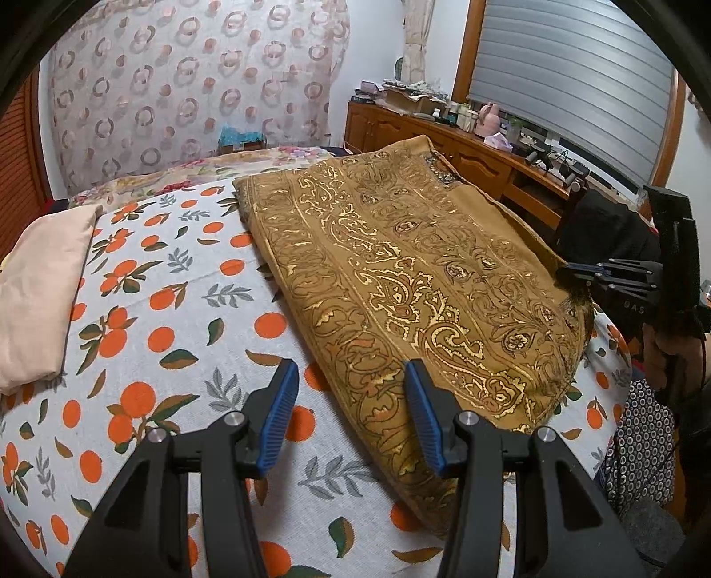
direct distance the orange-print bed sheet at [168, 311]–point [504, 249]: 30.0 centimeters.
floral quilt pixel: [186, 173]
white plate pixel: No white plate in this image.
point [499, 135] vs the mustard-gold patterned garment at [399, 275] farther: Point [499, 135].
